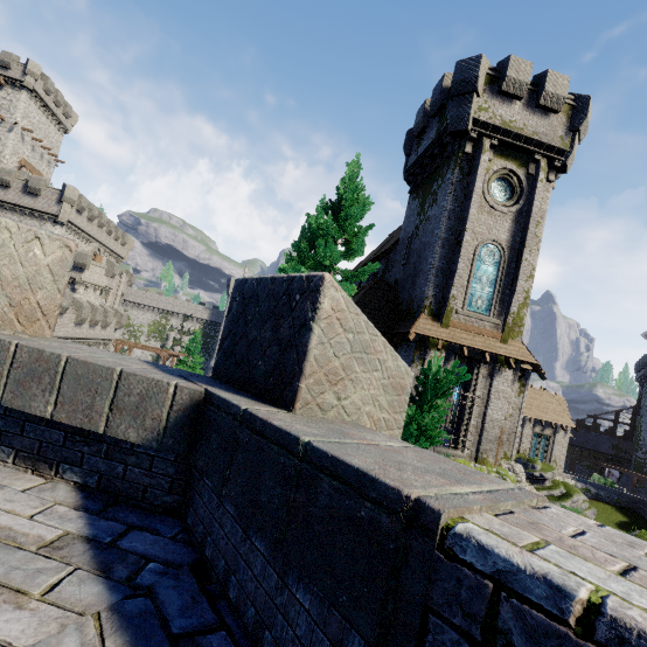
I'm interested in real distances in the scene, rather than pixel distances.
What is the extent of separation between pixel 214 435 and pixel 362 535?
1.34 metres

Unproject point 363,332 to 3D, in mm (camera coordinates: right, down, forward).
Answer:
(296, 71, 2818)

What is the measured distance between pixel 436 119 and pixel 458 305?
37.4 ft

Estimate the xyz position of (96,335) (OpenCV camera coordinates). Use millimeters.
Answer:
(-23352, 1307, 37227)

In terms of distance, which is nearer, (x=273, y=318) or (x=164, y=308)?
(x=273, y=318)

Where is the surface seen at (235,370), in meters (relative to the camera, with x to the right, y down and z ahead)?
(-0.75, 0.41, 3.13)

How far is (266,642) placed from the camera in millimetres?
1688

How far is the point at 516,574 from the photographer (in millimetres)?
1031

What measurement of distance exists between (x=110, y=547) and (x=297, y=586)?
1403 mm

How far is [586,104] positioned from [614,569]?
1033 inches

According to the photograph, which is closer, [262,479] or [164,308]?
[262,479]

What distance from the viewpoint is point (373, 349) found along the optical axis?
2.90 meters

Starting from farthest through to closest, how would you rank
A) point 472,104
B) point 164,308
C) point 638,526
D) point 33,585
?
1. point 164,308
2. point 638,526
3. point 472,104
4. point 33,585

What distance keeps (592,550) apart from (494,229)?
69.9ft

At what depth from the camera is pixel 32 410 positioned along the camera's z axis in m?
2.72

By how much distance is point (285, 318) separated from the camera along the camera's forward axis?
9.08ft

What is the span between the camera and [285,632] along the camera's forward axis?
1.61m

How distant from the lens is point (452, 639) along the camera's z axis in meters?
1.10

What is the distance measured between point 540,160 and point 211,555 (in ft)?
79.2

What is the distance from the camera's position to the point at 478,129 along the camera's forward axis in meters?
19.8

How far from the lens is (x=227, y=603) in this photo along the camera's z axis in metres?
2.02

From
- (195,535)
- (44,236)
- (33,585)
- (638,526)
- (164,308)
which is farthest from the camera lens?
(164,308)

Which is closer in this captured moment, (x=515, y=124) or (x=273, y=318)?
(x=273, y=318)
